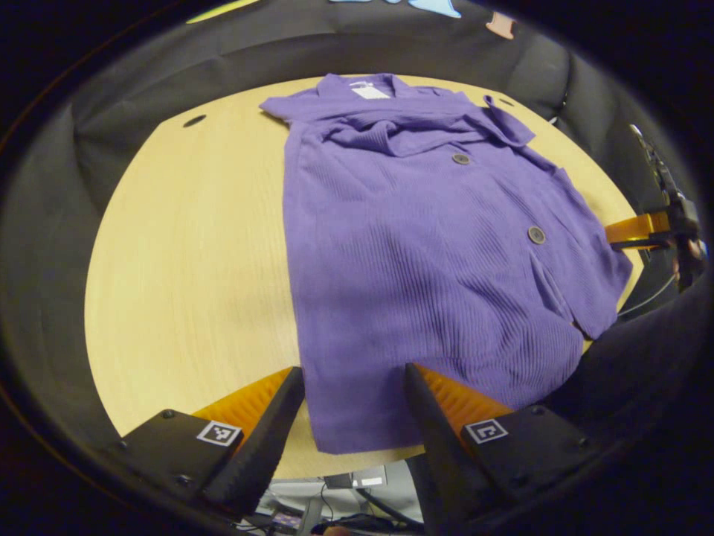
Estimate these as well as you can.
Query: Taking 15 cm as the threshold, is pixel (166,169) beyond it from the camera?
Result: Yes.
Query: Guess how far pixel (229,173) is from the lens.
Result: Pixel (229,173) sits 23.0 cm from the camera.
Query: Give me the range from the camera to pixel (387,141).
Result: Pixel (387,141) appears at a camera distance of 22.3 cm.
